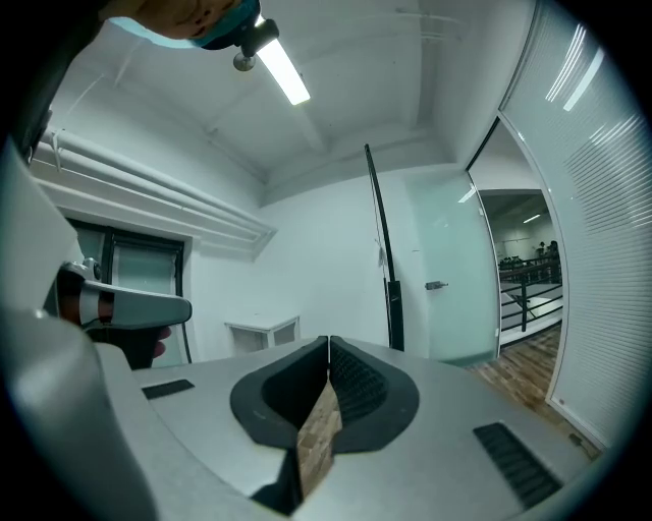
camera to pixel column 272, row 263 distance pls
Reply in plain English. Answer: The depth is 7.4 ft.
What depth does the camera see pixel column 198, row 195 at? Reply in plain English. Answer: 3.7 ft.
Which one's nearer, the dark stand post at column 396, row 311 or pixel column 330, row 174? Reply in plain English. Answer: It's the dark stand post at column 396, row 311.
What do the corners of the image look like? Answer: Dark and rounded off
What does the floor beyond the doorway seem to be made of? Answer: Wood or wood-look planks
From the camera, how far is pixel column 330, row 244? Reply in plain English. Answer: That's 6.5 ft.
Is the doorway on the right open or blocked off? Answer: The doorway is open, and another room with railings can be seen through it.
